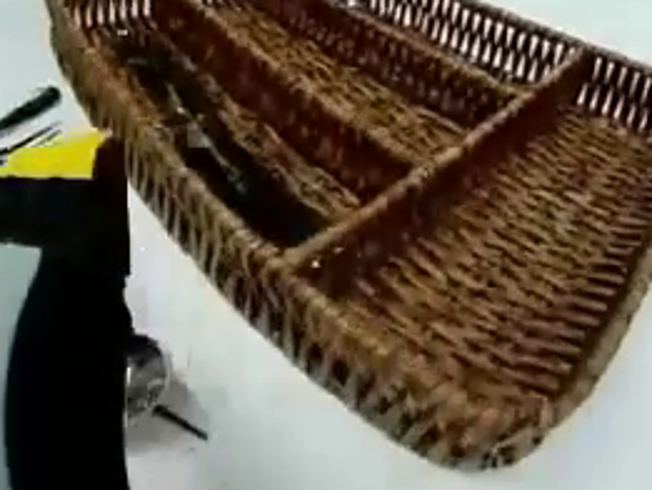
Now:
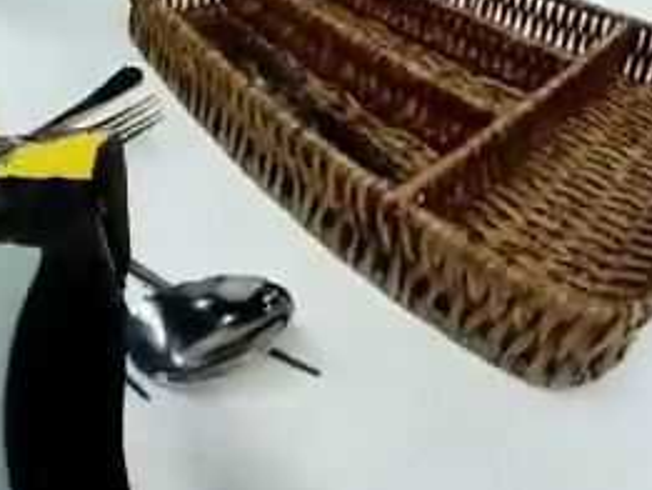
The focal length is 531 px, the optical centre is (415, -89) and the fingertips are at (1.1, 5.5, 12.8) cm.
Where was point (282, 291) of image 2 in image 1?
[157, 353]
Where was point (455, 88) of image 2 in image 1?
[379, 126]
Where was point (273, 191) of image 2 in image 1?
[173, 231]
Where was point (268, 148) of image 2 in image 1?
[164, 188]
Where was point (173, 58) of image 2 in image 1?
[83, 82]
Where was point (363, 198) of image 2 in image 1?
[246, 262]
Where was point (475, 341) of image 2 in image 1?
[375, 416]
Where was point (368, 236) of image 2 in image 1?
[259, 297]
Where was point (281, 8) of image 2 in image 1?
[203, 27]
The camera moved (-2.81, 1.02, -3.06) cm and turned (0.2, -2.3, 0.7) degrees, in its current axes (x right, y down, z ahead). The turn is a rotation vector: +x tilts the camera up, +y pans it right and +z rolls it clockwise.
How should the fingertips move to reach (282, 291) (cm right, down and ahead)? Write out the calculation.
In image 1: (157, 353)
Lens distortion: too large to triangulate
Estimated depth ≈ 14.2 cm
Right of the camera ≈ -4.5 cm
Down from the camera ≈ 13.0 cm
From the fingertips = (right, down, depth) - fingertips = (-4.5, 13.0, 14.2) - (1.1, 5.5, 12.8) = (-5.6, 7.5, 1.4) cm
Is that point where the fingertips would close? no
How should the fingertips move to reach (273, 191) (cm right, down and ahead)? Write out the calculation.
In image 1: (173, 231)
Lens distortion: too large to triangulate
Estimated depth ≈ 20.9 cm
Right of the camera ≈ -6.4 cm
Down from the camera ≈ 12.6 cm
From the fingertips = (right, down, depth) - fingertips = (-6.4, 12.6, 20.9) - (1.1, 5.5, 12.8) = (-7.5, 7.1, 8.1) cm
Is that point where the fingertips would close? no
